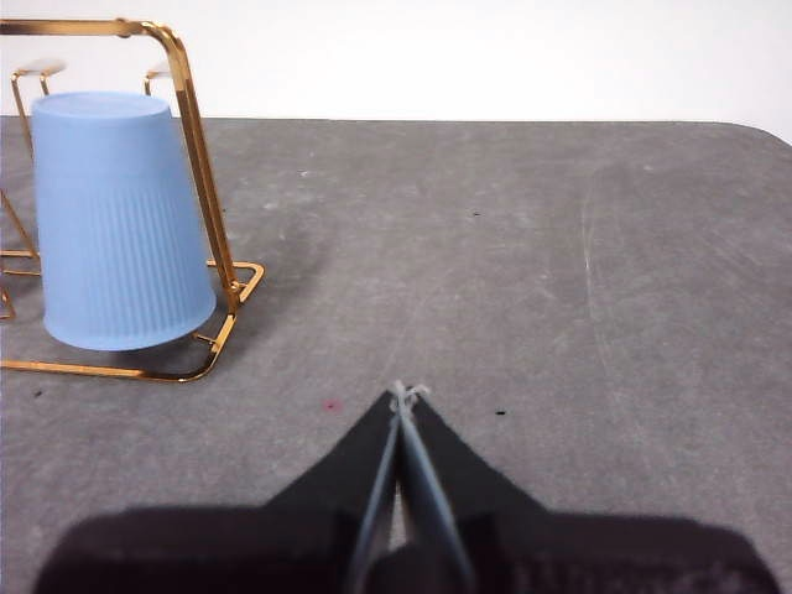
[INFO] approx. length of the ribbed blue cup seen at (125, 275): 12 cm
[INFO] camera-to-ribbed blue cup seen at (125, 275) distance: 26 cm
